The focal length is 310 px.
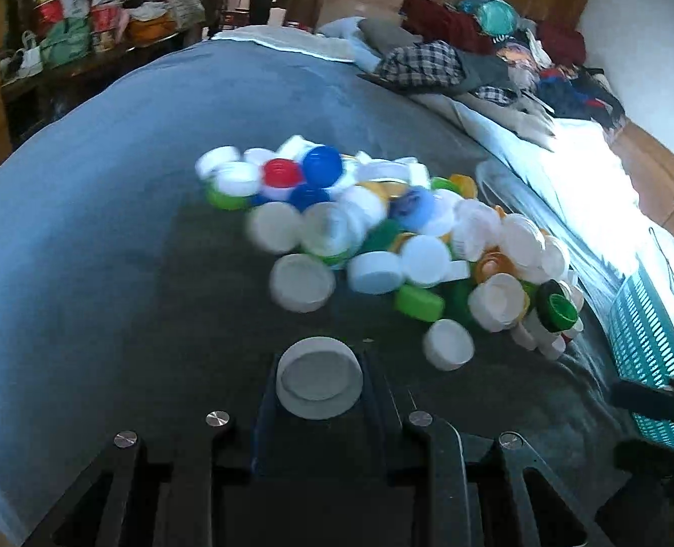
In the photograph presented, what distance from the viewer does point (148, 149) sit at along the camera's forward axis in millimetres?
216

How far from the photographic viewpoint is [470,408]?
152 mm

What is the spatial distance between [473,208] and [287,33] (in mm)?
994

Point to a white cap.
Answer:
(319, 383)

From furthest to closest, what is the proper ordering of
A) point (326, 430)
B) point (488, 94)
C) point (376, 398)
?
1. point (488, 94)
2. point (326, 430)
3. point (376, 398)

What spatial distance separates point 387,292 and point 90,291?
170mm

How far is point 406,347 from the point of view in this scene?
168mm

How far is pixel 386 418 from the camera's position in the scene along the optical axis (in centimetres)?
7.9

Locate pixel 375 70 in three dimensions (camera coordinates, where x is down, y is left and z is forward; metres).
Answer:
(-0.574, -0.118, 0.730)

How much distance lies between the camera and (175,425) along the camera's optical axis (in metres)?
0.103

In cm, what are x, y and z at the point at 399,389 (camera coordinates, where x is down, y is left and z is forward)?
(3.7, -2.1, 9.2)

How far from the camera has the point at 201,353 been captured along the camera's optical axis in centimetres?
12.8

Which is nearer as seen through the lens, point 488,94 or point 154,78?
point 154,78

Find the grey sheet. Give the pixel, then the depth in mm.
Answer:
(63,254), 128 mm

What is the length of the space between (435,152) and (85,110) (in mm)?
497

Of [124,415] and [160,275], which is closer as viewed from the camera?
[124,415]

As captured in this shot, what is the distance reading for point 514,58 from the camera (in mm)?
1256

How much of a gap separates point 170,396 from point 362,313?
0.110 metres

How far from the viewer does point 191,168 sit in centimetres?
21.4
